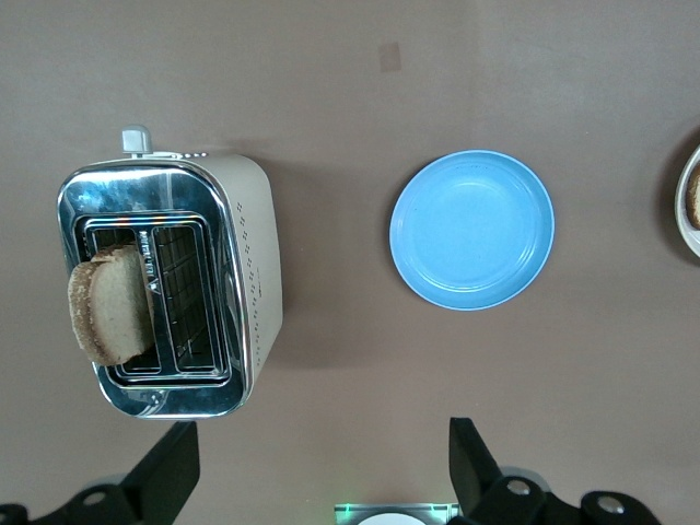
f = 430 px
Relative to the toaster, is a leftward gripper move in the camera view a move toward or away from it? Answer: Toward
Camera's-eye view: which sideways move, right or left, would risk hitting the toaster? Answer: Left
